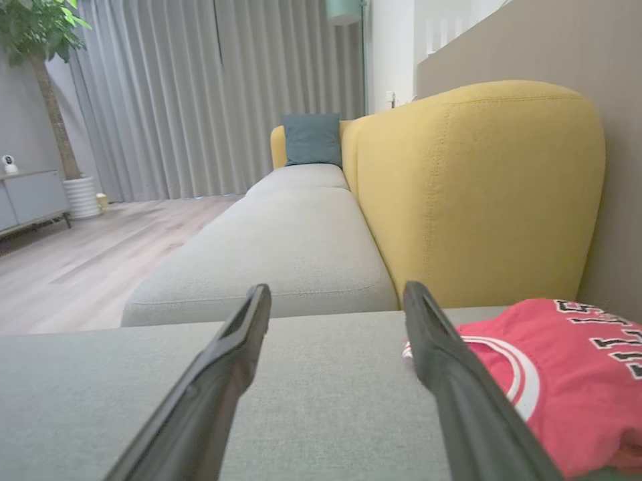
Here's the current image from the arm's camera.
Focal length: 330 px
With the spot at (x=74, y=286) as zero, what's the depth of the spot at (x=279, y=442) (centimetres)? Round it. About -137 centimeters.
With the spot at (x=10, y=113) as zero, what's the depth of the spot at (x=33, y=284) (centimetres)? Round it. About -96 centimeters.
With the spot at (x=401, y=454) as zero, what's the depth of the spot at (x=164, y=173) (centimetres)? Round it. About 357 centimeters.
